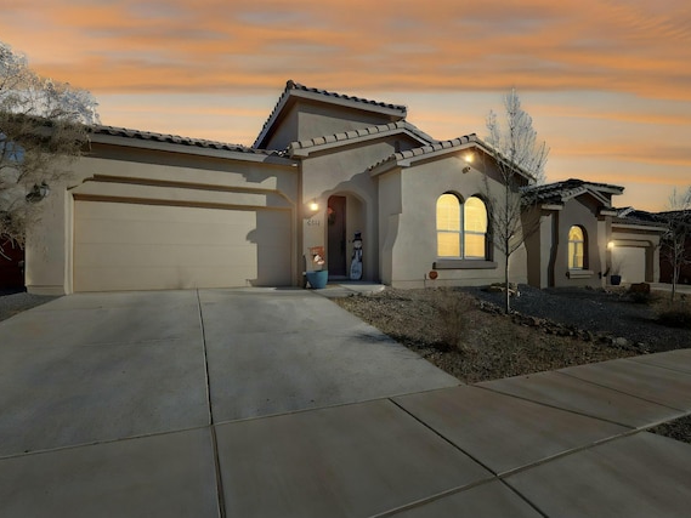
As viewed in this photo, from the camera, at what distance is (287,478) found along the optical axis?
2.58 meters

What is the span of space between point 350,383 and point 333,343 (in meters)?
1.43

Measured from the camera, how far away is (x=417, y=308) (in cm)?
830

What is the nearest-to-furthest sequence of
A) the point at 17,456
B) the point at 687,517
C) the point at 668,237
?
1. the point at 687,517
2. the point at 17,456
3. the point at 668,237

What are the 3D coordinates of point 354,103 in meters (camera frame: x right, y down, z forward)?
(0.34, -6.16, 13.69)

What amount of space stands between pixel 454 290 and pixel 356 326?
16.4 ft

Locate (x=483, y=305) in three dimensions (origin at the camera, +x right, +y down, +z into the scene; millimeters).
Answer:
(3531, 1172, 8834)

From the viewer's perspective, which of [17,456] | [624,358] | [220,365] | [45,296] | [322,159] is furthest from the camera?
[322,159]

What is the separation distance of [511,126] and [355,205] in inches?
230

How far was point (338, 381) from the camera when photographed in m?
4.46

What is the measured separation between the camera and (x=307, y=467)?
270cm

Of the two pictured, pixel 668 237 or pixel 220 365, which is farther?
pixel 668 237

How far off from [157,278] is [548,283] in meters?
14.0

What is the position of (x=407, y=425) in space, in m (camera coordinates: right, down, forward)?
(0.61, 1.64, 3.41)

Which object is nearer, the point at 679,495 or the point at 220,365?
the point at 679,495

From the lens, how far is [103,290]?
31.2ft

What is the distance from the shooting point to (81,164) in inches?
356

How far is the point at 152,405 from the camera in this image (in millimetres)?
3693

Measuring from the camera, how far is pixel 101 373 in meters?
4.38

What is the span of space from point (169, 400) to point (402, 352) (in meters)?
3.38

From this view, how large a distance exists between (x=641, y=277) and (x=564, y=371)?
67.0ft

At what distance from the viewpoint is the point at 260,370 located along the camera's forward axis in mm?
4671

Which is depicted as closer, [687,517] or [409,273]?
[687,517]
